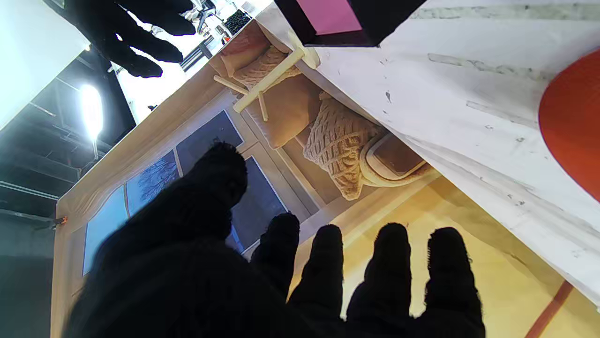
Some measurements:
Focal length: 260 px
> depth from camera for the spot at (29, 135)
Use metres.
2.64 m
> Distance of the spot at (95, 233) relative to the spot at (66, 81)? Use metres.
4.05 m
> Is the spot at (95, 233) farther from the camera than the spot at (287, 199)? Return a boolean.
True
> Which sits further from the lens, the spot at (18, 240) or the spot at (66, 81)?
The spot at (66, 81)
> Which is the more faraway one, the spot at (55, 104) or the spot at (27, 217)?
The spot at (55, 104)
